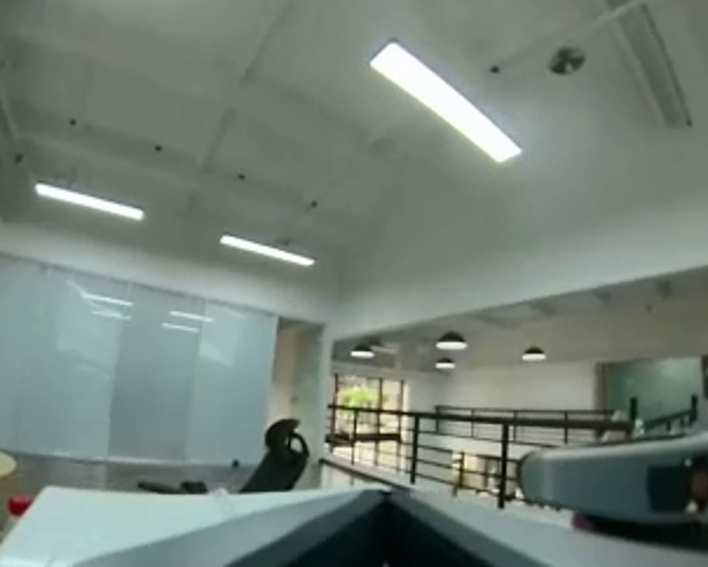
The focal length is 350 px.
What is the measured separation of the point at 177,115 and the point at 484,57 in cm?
272.4

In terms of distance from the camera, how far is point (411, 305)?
4.07 metres

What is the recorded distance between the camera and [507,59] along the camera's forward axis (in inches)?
88.79

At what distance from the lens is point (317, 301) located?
5.45 metres

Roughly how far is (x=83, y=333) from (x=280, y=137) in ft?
10.55

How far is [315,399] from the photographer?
5.05 meters

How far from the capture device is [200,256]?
4.61m

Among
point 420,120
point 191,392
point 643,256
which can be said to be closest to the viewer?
point 643,256

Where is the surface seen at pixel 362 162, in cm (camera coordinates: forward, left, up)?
(368.3, -8.2, 128.7)

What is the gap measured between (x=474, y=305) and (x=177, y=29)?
11.322 feet

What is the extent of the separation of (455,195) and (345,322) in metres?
2.33

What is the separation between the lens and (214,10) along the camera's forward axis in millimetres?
2089

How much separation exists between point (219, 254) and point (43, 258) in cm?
224.7

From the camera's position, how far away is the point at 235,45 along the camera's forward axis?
2.38m

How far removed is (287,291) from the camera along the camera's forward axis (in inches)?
205.22

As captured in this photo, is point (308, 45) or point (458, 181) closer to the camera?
point (308, 45)

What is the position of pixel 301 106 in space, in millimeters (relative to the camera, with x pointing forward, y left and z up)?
(2989, 469, 1575)

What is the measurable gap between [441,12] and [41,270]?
15.716 feet

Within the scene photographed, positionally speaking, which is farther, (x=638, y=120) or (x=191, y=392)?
(x=191, y=392)

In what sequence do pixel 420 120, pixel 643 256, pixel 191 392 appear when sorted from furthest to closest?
pixel 191 392 → pixel 420 120 → pixel 643 256

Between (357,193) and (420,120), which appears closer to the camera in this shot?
(420,120)

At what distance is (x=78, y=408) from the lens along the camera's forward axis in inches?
133.33

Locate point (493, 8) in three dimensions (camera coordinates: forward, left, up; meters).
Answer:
(1.913, -0.872, 1.811)
